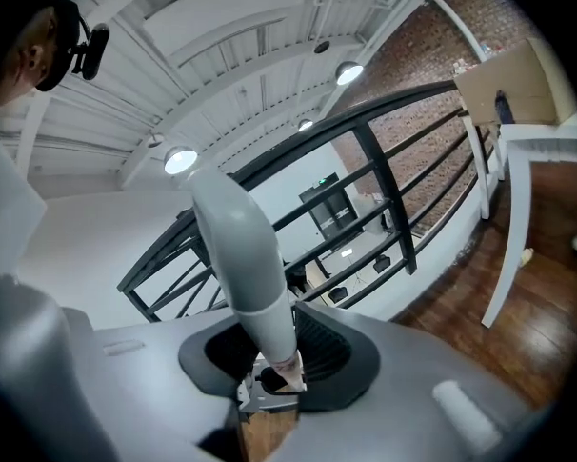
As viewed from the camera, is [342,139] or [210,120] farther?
[342,139]

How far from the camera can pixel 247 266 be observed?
0.062 meters

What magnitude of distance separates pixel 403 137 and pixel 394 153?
3.696 m

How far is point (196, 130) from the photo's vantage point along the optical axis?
2.382 meters

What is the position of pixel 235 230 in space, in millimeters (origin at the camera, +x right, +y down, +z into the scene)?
(-23, 0, 60)

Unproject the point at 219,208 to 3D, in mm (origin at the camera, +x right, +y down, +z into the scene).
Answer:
(-31, -10, 61)

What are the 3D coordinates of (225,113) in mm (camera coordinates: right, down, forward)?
(-1383, -2620, 2513)

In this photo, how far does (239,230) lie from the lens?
2.37 inches

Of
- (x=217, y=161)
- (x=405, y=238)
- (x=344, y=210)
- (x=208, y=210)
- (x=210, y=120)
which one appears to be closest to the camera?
(x=208, y=210)

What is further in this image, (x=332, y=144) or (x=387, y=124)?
(x=332, y=144)

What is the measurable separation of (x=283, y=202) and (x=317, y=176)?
1795mm

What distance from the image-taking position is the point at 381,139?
129.00 inches

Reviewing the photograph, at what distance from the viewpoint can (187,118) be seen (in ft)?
5.317

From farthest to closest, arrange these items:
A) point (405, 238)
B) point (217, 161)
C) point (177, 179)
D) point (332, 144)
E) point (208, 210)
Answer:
1. point (332, 144)
2. point (217, 161)
3. point (177, 179)
4. point (405, 238)
5. point (208, 210)

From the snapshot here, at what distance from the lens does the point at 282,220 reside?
20.39 inches

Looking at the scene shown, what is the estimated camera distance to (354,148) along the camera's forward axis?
4549 mm

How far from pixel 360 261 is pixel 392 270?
0.770 feet

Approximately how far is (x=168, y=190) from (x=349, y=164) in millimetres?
6478

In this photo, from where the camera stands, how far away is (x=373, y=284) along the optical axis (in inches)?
26.04

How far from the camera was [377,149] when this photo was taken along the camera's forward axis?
1.598ft

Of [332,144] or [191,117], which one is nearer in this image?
[191,117]

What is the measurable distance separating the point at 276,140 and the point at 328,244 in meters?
5.877

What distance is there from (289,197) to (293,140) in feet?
17.627
